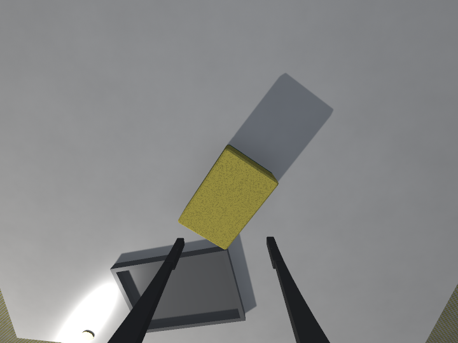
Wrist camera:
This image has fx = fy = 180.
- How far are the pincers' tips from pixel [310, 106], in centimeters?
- 18.5 cm.
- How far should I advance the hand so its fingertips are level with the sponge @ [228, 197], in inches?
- 2.8 in.
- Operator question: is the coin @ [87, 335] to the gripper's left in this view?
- Yes.
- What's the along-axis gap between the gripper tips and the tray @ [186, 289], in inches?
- 4.3 in.
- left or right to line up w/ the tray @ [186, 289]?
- Left.
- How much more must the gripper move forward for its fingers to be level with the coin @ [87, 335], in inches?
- 4.5 in.
